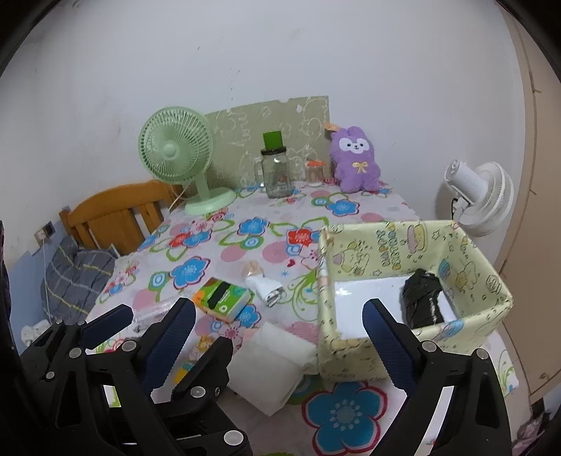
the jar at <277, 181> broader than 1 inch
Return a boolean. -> true
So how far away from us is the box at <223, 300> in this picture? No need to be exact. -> 11 inches
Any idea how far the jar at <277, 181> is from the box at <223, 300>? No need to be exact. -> 16 inches
